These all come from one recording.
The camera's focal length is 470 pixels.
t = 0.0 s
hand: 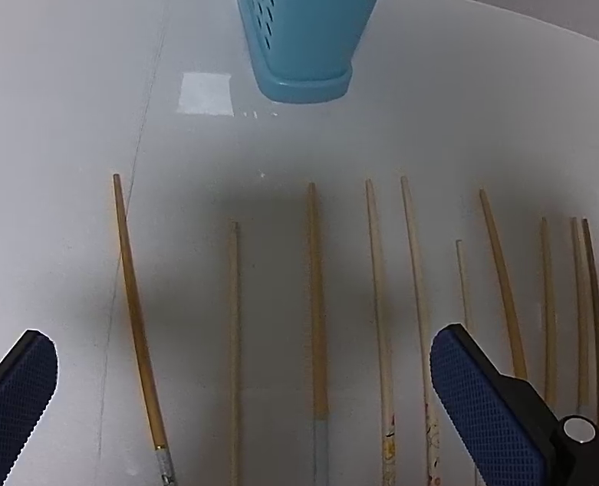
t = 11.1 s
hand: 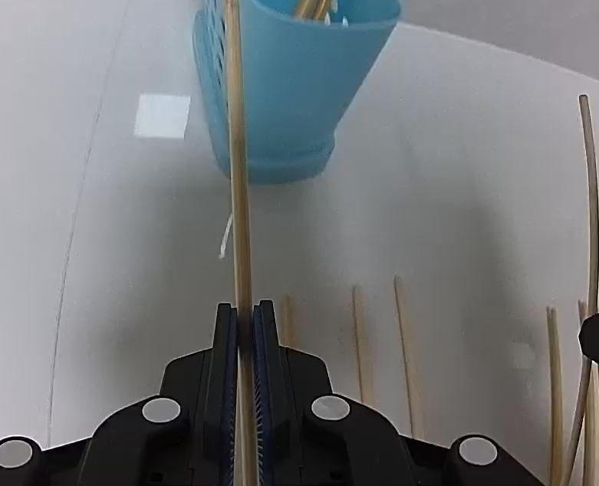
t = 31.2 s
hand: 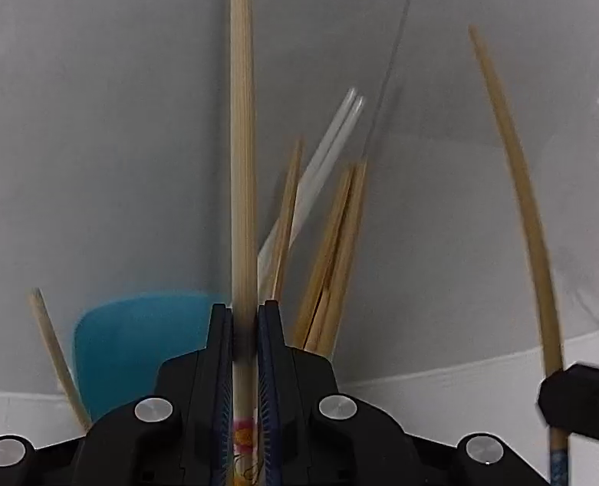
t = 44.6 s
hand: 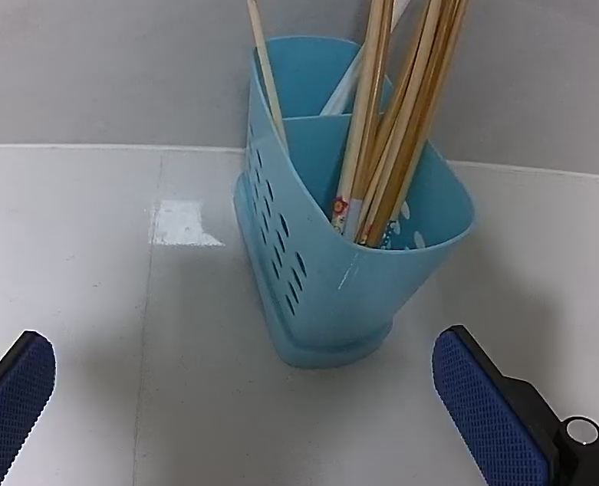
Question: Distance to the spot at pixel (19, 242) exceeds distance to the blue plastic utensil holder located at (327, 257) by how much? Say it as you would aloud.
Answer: Ten centimetres.

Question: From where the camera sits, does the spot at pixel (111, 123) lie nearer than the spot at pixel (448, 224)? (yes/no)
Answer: No.

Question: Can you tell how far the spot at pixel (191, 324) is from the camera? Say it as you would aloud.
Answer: Thirty centimetres.

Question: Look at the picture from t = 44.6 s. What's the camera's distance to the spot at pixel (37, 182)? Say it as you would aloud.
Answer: Thirty-four centimetres.

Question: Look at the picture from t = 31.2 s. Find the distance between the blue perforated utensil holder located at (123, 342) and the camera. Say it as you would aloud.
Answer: Twenty-one centimetres.

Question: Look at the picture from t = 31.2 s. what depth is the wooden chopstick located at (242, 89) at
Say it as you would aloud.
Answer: Thirteen centimetres.

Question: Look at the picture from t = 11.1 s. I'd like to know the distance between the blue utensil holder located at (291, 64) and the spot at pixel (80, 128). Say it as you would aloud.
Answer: Sixteen centimetres.

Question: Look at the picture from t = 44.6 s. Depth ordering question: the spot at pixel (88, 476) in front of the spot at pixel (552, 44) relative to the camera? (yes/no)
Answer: Yes.

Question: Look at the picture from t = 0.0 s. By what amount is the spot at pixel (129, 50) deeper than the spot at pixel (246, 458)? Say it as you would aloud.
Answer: Ten centimetres.

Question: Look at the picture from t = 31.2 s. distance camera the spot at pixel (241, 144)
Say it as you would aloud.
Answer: Thirteen centimetres.

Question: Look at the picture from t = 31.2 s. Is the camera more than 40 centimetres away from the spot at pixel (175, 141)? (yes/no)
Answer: No.

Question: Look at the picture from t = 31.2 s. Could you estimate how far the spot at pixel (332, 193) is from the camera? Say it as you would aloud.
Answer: Twenty-four centimetres.

